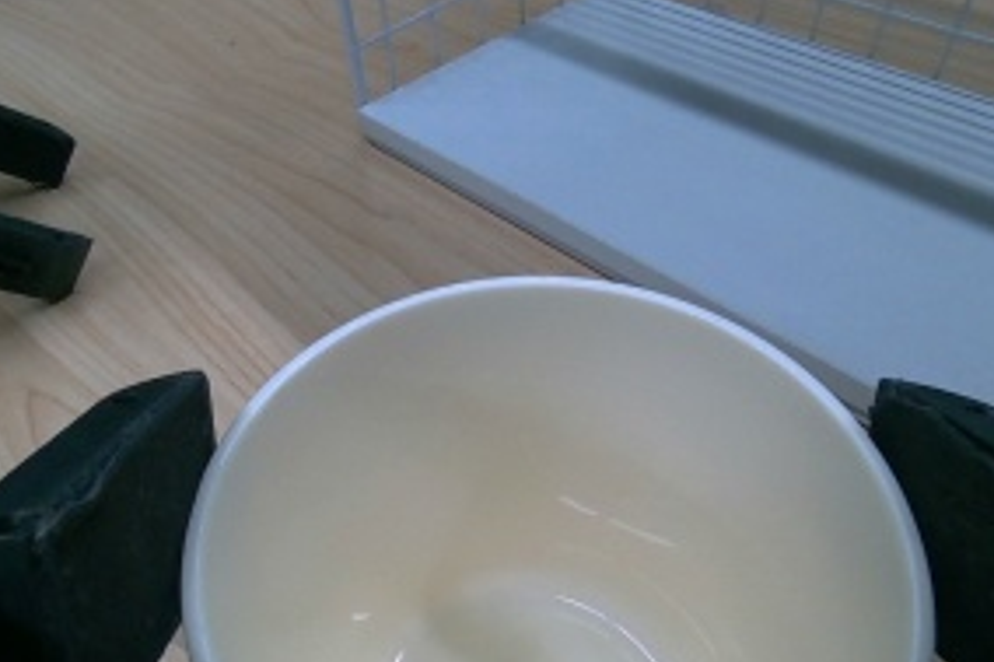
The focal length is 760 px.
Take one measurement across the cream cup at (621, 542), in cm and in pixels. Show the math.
Real span: about 7.8 cm
Edge pixels: (187, 542), (918, 542)
Span in the image = 918 - 187 = 731 px
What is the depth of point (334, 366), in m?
0.099
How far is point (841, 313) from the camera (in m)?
0.207
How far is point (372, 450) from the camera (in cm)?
10.7
